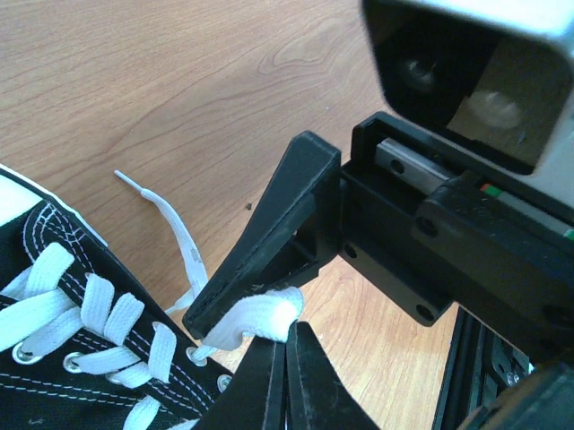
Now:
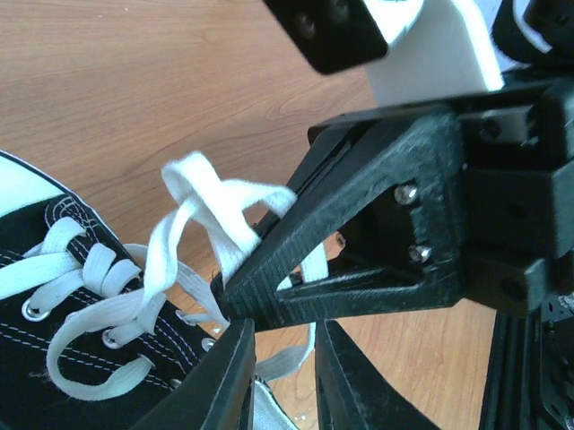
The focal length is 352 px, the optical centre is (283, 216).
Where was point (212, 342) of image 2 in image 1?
[228, 378]
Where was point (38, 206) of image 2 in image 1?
[13, 227]
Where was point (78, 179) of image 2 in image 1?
[50, 160]
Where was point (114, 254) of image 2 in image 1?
[112, 288]
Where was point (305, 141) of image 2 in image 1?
[299, 100]
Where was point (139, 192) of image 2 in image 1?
[123, 172]
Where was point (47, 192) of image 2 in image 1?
[21, 202]
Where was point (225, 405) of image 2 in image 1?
on the gripper
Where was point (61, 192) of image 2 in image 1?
[38, 198]
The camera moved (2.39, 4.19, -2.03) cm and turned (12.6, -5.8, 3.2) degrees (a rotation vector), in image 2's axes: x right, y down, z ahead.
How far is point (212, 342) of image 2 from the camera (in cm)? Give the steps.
Same point in image 1: (228, 378)
Lens distortion: small
With the camera's turn undone = (228, 378) rotated by (-12.6, 5.8, -3.2) degrees = (272, 484)
Disparity in y = 484 - 342 = 142 px
Pixels from centre = 484 - 216 = 268 px
Depth = (focal length · move down - pixels from centre · move ahead) / disparity = (352 · 4.19 - 268 · (-2.03)) / 142 = (1474.88 - (-544.04)) / 142 = 2018.92 / 142 = 14.2 cm
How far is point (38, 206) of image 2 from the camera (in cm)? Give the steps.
Same point in image 1: (13, 227)
Lens distortion: small
With the camera's turn undone = (13, 227) rotated by (-12.6, 5.8, -3.2) degrees = (61, 317)
Disparity in y = 317 - 206 = 111 px
Pixels from centre = 317 - 216 = 101 px
Depth = (focal length · move down - pixels from centre · move ahead) / disparity = (352 · 4.19 - 101 · (-2.03)) / 111 = (1474.88 - (-205.03)) / 111 = 1679.91 / 111 = 15.1 cm
